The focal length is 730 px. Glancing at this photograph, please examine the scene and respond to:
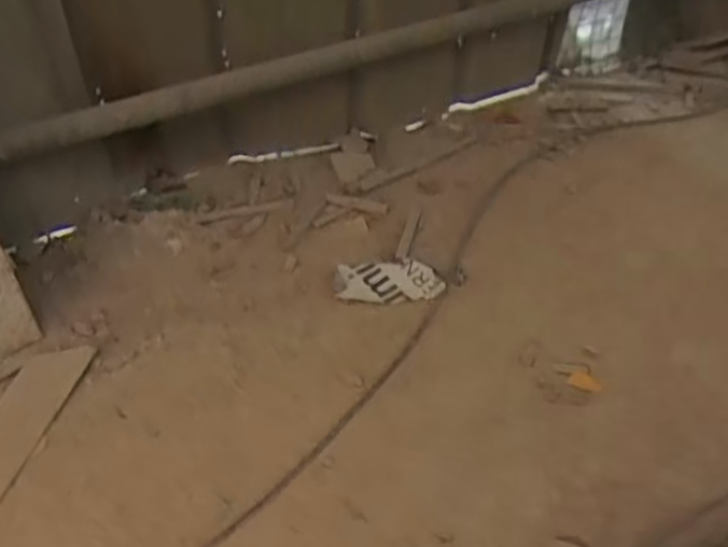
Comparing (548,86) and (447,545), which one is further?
(548,86)

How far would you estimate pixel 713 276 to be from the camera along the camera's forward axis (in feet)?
4.040

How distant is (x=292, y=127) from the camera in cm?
145.8

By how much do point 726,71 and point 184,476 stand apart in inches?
64.58

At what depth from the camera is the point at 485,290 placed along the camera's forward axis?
1.205m

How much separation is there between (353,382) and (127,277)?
0.438m

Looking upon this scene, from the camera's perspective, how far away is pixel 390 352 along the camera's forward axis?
3.592 feet

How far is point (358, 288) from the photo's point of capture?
1.199 meters

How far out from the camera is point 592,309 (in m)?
1.178

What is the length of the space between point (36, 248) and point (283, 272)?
1.405 feet

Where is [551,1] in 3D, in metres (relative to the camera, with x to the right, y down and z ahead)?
(0.366, -0.528, 1.424)

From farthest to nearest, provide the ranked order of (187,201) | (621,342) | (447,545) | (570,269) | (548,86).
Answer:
(548,86)
(187,201)
(570,269)
(621,342)
(447,545)

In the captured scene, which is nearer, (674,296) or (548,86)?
(674,296)

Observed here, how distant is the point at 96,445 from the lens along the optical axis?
0.991 m

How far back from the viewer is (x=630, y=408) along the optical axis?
104.3 cm

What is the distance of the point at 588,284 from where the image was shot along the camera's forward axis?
1205mm

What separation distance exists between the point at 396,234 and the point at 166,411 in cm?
51.7

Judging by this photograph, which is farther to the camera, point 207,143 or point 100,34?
point 207,143

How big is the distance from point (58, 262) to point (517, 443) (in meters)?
0.807

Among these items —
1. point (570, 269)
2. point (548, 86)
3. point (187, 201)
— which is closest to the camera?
point (570, 269)

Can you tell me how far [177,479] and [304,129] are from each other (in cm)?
76.8

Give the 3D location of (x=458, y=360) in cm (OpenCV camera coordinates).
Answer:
(14.2, 13.0, 109.6)

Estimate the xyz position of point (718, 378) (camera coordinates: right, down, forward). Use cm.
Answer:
(52.8, 15.6, 107.4)
